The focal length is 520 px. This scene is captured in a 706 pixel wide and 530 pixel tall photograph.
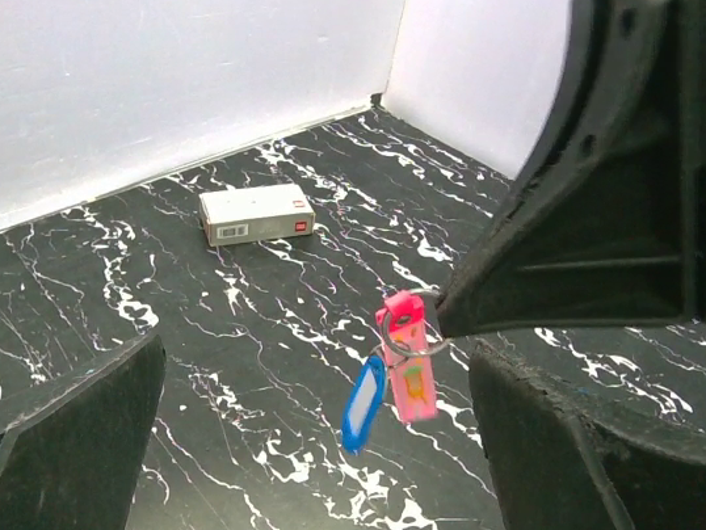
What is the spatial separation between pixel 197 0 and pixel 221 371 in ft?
1.38

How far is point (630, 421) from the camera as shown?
0.288 ft

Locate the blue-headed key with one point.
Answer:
(364, 404)

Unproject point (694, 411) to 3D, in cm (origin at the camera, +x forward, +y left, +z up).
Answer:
(47.2, -30.6, -13.1)

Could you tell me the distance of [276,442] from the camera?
1.229ft

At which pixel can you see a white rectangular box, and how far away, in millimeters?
(256, 213), 533 millimeters

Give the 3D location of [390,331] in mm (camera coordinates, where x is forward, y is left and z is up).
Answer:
(200, -14, -26)

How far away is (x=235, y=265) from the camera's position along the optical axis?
20.25 inches

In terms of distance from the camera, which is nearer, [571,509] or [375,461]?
[571,509]

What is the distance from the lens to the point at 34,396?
0.09 m

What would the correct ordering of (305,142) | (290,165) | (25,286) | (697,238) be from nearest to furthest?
(697,238) → (25,286) → (290,165) → (305,142)

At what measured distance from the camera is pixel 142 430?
129 millimetres

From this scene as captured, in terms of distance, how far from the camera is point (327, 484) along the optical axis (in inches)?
14.06

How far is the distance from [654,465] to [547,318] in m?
0.12

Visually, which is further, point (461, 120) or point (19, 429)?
point (461, 120)

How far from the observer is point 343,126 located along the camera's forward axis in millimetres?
793

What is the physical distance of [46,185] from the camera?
535 millimetres

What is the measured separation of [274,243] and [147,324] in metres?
0.17

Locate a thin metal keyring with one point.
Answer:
(416, 346)

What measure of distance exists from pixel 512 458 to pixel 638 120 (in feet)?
0.32
